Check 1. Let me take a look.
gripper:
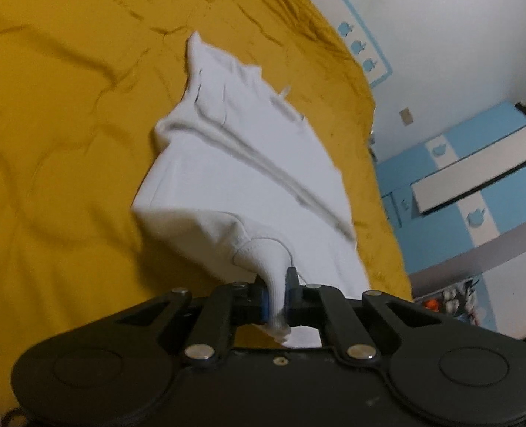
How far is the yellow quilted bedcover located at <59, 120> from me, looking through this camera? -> 13.6 cm
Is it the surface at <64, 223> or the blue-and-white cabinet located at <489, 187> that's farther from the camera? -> the blue-and-white cabinet located at <489, 187>
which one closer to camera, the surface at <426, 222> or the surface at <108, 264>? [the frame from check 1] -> the surface at <108, 264>
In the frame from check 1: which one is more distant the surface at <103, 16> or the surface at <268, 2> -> the surface at <268, 2>
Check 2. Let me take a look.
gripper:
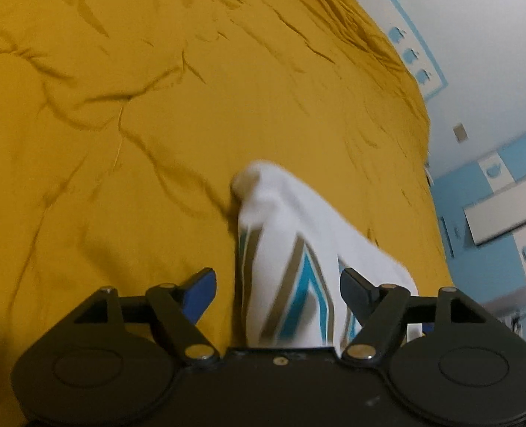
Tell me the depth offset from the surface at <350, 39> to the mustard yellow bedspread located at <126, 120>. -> -84.0 cm
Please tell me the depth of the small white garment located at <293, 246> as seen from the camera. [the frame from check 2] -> 18.7 cm
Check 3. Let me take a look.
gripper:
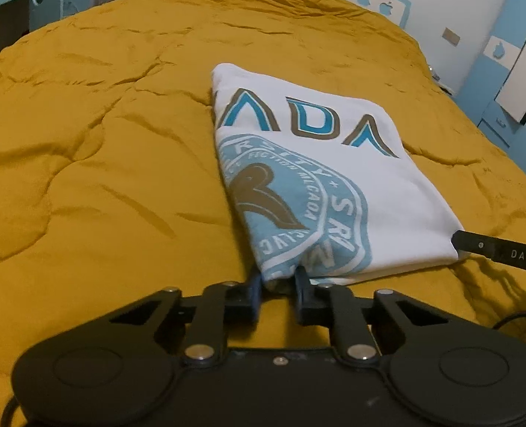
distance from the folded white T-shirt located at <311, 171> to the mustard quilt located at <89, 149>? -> 19.2 cm
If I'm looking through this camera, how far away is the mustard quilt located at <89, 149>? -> 20.4 cm
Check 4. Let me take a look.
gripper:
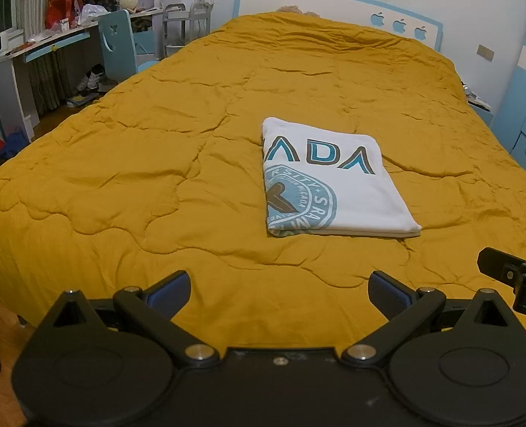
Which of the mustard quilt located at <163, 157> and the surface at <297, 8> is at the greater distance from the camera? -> the surface at <297, 8>
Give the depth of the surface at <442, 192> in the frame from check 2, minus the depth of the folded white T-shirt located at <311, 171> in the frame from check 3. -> 165.4 cm
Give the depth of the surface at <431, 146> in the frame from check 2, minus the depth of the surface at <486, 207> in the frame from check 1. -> 29.8 cm
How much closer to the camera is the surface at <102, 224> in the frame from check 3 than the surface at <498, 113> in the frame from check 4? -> 138.7 cm
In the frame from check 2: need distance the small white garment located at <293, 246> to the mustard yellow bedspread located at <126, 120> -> 13.7 cm
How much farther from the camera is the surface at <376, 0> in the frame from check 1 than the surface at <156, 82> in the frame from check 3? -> 93.5 cm
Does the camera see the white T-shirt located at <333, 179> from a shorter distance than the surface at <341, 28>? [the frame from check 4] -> yes
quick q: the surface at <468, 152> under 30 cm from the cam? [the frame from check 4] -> no
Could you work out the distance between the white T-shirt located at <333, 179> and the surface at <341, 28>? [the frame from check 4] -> 135.3 cm
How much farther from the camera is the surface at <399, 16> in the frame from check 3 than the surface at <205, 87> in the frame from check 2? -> 108.1 cm
